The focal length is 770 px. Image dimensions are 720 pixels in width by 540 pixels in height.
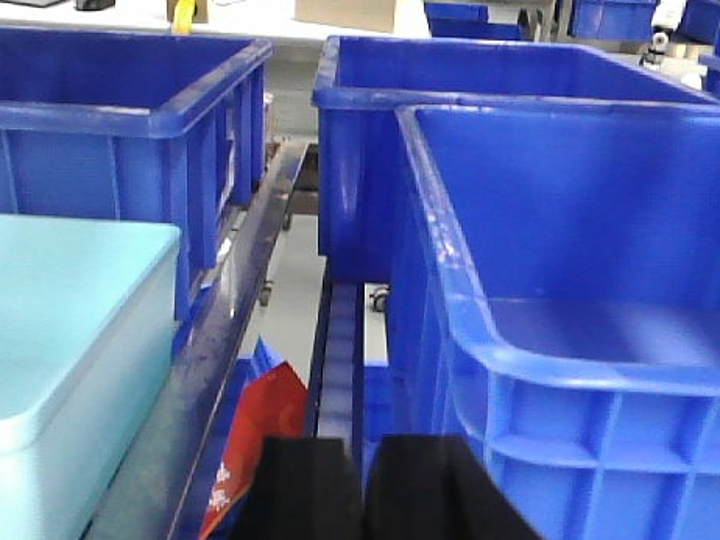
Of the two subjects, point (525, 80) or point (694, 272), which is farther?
point (525, 80)

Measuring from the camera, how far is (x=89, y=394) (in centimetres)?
34.2

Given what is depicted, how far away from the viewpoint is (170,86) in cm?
88.1

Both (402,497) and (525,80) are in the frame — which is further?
(525,80)

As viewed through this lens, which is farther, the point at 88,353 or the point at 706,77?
the point at 706,77

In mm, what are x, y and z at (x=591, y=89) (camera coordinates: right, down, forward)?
(261, -203, 882)

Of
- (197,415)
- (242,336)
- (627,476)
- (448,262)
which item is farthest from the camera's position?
(242,336)

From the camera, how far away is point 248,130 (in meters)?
0.836

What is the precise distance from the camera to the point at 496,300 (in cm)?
64.8

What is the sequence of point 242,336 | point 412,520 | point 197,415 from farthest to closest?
point 242,336 > point 197,415 > point 412,520

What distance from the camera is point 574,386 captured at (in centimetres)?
21.7

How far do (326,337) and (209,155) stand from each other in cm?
16.7

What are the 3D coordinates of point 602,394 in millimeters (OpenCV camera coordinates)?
(71, 37, 228)

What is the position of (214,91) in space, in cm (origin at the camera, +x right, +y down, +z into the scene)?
(-10.6, -13.0, 56.6)

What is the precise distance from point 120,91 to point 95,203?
1.358 feet

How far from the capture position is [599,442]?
0.229 meters

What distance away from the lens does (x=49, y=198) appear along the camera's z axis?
1.668ft

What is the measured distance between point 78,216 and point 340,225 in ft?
0.751

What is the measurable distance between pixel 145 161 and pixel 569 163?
1.039ft

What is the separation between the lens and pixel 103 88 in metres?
0.881

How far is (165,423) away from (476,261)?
303 millimetres

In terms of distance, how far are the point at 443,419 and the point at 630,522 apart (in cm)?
8.7

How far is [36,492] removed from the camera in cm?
29.7
